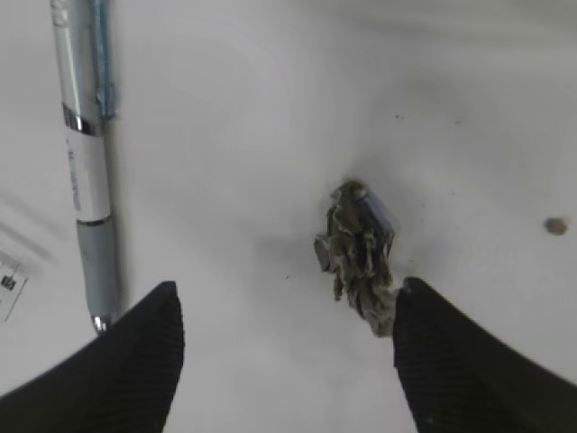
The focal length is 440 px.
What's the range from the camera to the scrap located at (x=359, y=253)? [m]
0.143 m
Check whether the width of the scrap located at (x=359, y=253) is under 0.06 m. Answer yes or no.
yes
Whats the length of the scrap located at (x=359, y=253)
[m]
0.044 m
